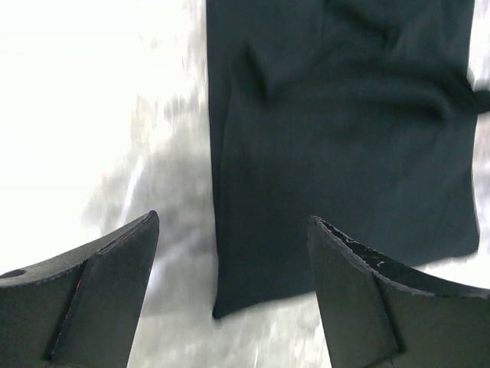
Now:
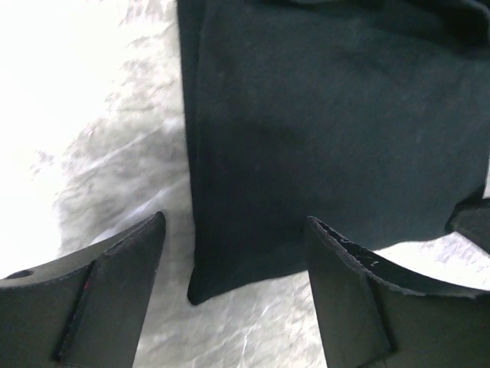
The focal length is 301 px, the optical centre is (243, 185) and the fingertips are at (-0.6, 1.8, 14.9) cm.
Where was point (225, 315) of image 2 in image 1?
[241, 330]
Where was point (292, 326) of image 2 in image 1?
[295, 343]
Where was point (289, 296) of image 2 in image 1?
[293, 319]
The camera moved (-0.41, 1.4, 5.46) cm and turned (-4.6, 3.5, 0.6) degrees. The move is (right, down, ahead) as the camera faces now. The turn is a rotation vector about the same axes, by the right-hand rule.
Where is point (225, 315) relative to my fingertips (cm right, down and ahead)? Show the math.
Same point in image 1: (241, 330)
Lens distortion: small
Corrected for the turn = (241, 330) rotated by (4.6, -3.5, -0.6) degrees = (224, 302)
Shift in y = 302 - 315 = -13 px
Pixels from centre = 302 - 185 = 117 px
Depth = (focal length * move down - pixels from centre * move ahead) / shift = (301 * 1.4 - 117 * 5.46) / (-13) = (421.4 - 638.82) / (-13) = -217.42 / (-13) = 16.7 cm
Right of the camera = (x - centre x) * depth / focal length = (225 - 243) * 16.7 / 301 = -1.0 cm
Down from the camera = (y - centre y) * depth / focal length = (315 - 185) * 16.7 / 301 = 7.2 cm
From the fingertips = (right, down, depth) - fingertips = (-1.0, 7.2, 16.7) - (-0.6, 1.8, 14.9) = (-0.4, 5.4, 1.8) cm
Between the fingers? no
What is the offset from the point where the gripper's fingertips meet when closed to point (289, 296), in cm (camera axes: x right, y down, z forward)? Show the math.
Same point in image 1: (293, 319)
Lens distortion: small
Corrected for the turn = (293, 319) rotated by (4.6, -3.5, -0.6) degrees = (274, 290)
Shift in x = 274 - 289 = -15 px
Pixels from centre = 274 - 243 = 31 px
Depth = (focal length * move right - pixels from centre * move ahead) / shift = (301 * (-0.41) - 31 * 5.46) / (-15) = (-123.41 - 169.26) / (-15) = -292.67 / (-15) = 19.5 cm
Right of the camera = (x - centre x) * depth / focal length = (289 - 243) * 19.5 / 301 = 3.0 cm
Down from the camera = (y - centre y) * depth / focal length = (296 - 185) * 19.5 / 301 = 7.2 cm
From the fingertips = (right, down, depth) - fingertips = (3.0, 7.2, 19.5) - (-0.6, 1.8, 14.9) = (3.6, 5.4, 4.6) cm
Between the fingers? no
